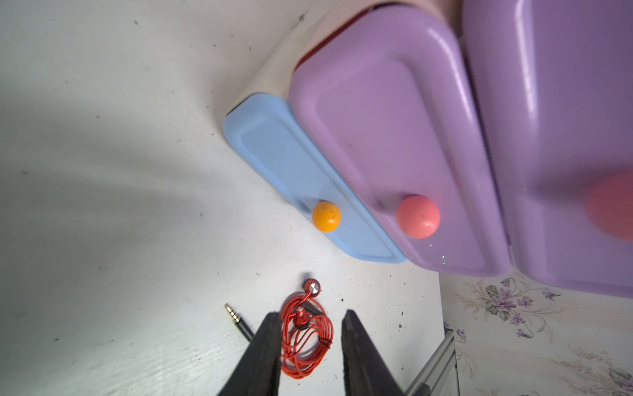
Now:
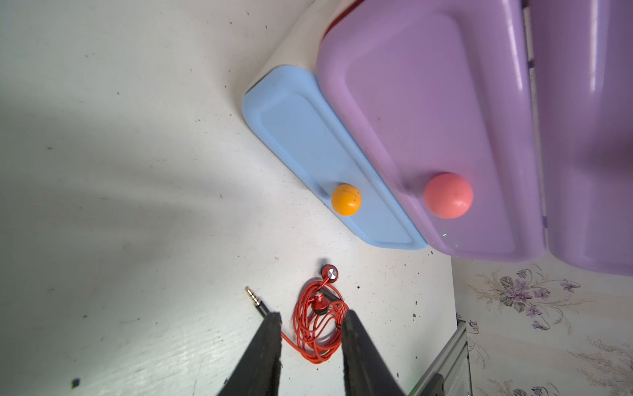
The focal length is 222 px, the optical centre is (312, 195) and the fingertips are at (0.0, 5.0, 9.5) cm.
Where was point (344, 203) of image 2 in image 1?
[324, 220]
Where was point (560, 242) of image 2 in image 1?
[524, 259]
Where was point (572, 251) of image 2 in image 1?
[535, 268]
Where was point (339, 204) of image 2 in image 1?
[319, 221]
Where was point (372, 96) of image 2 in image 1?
[343, 125]
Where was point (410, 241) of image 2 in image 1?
[391, 255]
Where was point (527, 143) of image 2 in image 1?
[484, 172]
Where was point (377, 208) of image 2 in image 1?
[357, 224]
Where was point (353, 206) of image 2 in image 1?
[333, 222]
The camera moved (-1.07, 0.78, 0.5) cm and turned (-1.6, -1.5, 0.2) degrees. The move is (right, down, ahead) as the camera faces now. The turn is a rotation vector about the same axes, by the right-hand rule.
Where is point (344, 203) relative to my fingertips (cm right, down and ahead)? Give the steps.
In image 1: (324, 220)
Lens distortion: small
With the camera's turn undone = (324, 220) rotated by (1.6, 1.5, -0.2) degrees = (330, 214)
Disparity in x = 330 - 344 = -14 px
Pixels from centre = 330 - 312 = 18 px
Depth = (focal length · move right - pixels from centre · move ahead) / disparity = (222 · (-1.07) - 18 · 0.5) / (-14) = (-237.54 - 9) / (-14) = -246.54 / (-14) = 17.6 cm
Right of the camera = (x - centre x) · depth / focal length = (344 - 312) · 17.6 / 222 = 2.5 cm
Down from the camera = (y - centre y) · depth / focal length = (203 - 195) · 17.6 / 222 = 0.6 cm
From the fingertips = (right, down, depth) - fingertips = (2.5, 0.6, 17.6) - (0.0, 5.0, 9.5) = (2.5, -4.4, 8.1) cm
If I closed now, would that point be between the fingertips? no
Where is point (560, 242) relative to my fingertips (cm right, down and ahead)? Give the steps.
In image 1: (524, 259)
Lens distortion: small
With the camera's turn undone = (524, 259) rotated by (1.6, 1.5, -0.2) degrees = (534, 253)
Disparity in x = 534 - 560 = -26 px
Pixels from centre = 534 - 312 = 222 px
Depth = (focal length · move right - pixels from centre · move ahead) / disparity = (222 · (-1.07) - 222 · 0.5) / (-26) = (-237.54 - 111) / (-26) = -348.54 / (-26) = 13.4 cm
Right of the camera ≈ 15.1 cm
Down from the camera ≈ 2.6 cm
From the fingertips = (right, down, depth) - fingertips = (15.1, 2.6, 13.4) - (0.0, 5.0, 9.5) = (15.1, -2.4, 3.9) cm
If I closed now, would that point be between the fingertips? no
